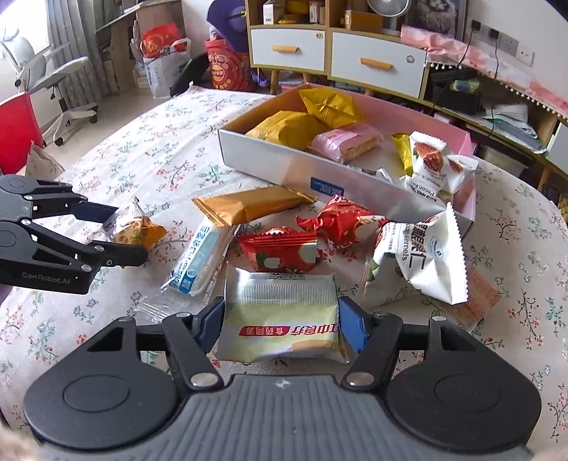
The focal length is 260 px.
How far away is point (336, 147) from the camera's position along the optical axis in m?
0.26

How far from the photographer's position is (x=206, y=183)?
277 mm

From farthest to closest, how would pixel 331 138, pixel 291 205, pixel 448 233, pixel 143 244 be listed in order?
pixel 331 138
pixel 291 205
pixel 143 244
pixel 448 233

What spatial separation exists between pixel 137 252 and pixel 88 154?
0.34 meters

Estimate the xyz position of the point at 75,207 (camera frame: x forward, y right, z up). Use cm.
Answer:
(18.2, -18.4, 3.1)

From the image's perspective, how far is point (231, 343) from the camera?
12.4 cm

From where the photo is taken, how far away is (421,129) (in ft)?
1.00

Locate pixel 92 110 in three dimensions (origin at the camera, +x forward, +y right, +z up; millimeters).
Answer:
(1368, -1368, 946)

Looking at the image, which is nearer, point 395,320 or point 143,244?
point 395,320

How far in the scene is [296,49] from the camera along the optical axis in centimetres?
88.9

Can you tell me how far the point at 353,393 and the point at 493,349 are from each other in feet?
0.59

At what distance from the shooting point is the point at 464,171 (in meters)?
0.18

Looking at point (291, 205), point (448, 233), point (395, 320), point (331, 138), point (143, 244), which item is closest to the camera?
point (395, 320)

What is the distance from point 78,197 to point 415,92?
104.3cm

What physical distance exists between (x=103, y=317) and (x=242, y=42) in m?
1.35

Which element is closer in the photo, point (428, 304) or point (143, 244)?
point (428, 304)

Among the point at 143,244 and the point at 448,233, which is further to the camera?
the point at 143,244

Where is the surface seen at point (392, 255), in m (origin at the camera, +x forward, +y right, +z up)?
(0.152, 0.068, -0.009)

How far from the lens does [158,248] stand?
0.722 feet

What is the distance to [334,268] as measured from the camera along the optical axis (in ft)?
0.64

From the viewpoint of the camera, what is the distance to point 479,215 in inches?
9.15

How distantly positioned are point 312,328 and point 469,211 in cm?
16.5

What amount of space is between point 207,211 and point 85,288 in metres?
0.10
